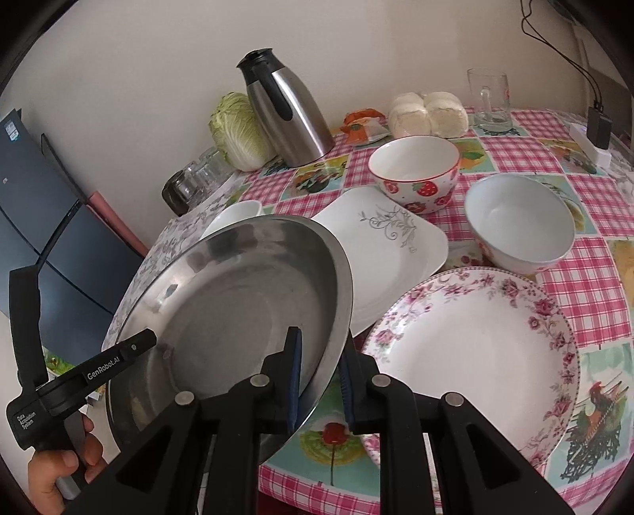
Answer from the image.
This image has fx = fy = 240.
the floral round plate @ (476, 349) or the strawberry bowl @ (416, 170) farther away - the strawberry bowl
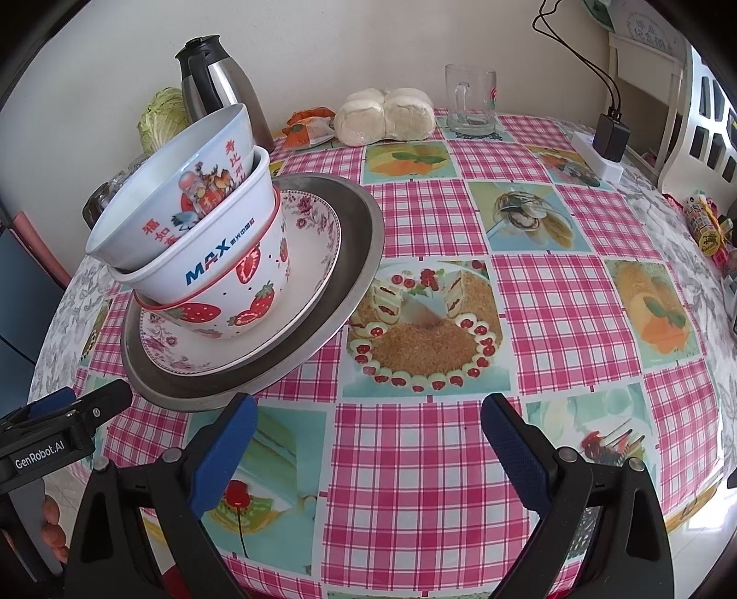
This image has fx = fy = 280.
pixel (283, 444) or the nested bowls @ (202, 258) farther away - pixel (283, 444)
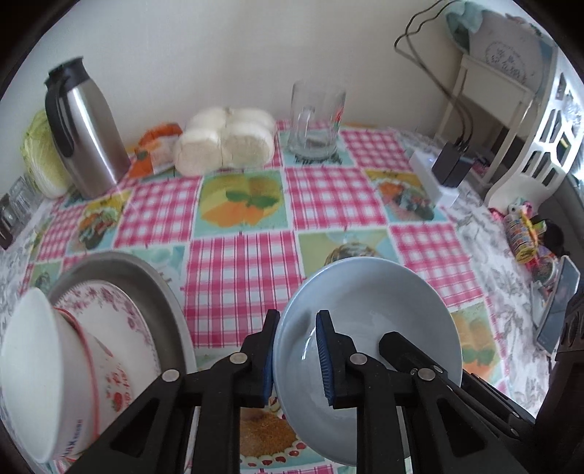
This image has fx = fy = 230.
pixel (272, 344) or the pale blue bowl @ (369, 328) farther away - the pale blue bowl @ (369, 328)
